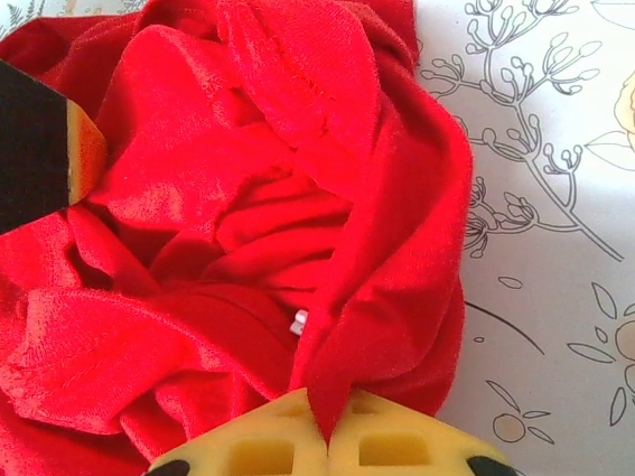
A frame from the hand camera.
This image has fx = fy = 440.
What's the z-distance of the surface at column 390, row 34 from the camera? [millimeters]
Somewhere near 129 millimeters.
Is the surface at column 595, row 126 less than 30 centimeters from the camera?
Yes.
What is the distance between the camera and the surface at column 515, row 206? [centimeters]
Its depth is about 13.3 centimeters.
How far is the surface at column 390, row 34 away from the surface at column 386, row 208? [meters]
About 0.061 meters.
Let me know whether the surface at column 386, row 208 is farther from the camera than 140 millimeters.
No.
